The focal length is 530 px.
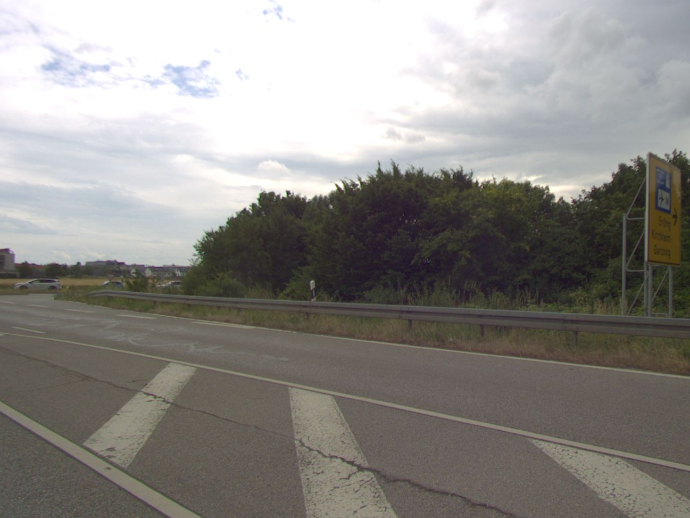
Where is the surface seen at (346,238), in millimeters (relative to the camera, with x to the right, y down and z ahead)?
(99, -868, 23303)

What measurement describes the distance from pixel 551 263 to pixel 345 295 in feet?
27.4

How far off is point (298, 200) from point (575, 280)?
108 feet

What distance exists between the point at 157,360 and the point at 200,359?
0.72 metres

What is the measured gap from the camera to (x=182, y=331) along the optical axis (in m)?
14.7

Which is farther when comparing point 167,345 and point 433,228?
point 433,228

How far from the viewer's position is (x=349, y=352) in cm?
1034

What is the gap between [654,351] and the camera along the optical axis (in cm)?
809

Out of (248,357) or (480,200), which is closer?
(248,357)

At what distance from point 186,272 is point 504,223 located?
20.1 meters

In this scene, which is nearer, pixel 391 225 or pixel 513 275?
pixel 513 275

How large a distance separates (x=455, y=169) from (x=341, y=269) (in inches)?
377

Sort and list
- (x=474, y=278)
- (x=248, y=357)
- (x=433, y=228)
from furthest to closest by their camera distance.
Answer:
(x=433, y=228)
(x=474, y=278)
(x=248, y=357)

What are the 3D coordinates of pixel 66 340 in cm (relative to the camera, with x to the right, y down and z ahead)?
(-649, 188, 1322)

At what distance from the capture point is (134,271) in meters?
34.8

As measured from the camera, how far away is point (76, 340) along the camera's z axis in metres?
13.1

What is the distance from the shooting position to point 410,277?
22497 millimetres

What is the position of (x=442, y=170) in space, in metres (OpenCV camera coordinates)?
(5.18, -4.56, 27.72)

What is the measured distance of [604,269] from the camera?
18.0 metres

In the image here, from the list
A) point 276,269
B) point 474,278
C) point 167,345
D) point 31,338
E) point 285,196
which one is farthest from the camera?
point 285,196

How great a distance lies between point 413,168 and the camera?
2707 cm

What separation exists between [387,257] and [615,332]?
13832mm

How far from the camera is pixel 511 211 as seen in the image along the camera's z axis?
70.5ft
